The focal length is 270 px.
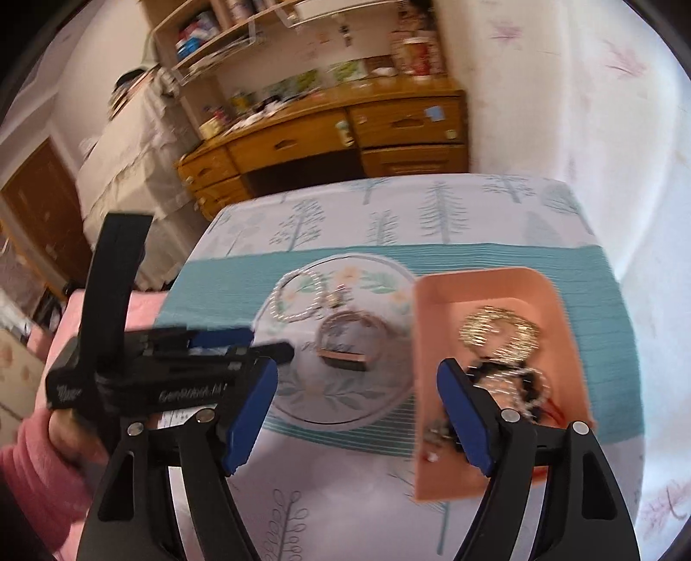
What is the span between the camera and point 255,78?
3.529 feet

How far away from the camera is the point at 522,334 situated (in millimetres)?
204

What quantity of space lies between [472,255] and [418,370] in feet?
0.546

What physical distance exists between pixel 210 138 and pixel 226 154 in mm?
254

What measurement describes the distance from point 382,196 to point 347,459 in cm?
35.0

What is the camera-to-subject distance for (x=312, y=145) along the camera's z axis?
0.835m

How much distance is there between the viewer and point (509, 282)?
0.221 metres

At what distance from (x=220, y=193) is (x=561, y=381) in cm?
130.1

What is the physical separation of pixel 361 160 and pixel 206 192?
2.458ft

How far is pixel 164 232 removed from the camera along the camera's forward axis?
1.138 meters

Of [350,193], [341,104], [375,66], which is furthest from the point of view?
[375,66]

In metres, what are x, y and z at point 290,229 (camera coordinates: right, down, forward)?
(-0.097, -0.096, 0.396)

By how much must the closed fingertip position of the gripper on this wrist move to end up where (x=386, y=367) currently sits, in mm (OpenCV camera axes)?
(28, 31, 105)

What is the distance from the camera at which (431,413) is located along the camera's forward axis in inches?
7.36

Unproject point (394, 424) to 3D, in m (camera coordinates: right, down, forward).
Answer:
(0.034, 0.109, 0.202)

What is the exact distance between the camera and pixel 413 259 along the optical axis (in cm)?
30.1

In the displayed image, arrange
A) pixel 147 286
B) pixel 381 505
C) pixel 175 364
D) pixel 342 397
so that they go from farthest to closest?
1. pixel 147 286
2. pixel 342 397
3. pixel 381 505
4. pixel 175 364

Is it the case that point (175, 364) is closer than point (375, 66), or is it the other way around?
point (175, 364)

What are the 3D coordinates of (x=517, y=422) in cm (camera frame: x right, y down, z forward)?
(5.2, 4.1, 6.5)

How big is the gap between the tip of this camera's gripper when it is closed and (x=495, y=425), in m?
0.075

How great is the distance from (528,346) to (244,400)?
21.9cm

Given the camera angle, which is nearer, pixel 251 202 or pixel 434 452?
pixel 434 452

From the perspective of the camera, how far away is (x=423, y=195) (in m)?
0.370

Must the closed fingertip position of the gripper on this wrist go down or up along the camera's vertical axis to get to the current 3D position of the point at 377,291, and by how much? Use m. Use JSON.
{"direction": "up", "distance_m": 0.037}

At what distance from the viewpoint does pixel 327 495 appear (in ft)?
0.577

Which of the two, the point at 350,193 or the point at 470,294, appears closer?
the point at 470,294

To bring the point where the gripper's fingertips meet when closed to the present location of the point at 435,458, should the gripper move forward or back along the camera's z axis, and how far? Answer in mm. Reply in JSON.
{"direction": "forward", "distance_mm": 40}
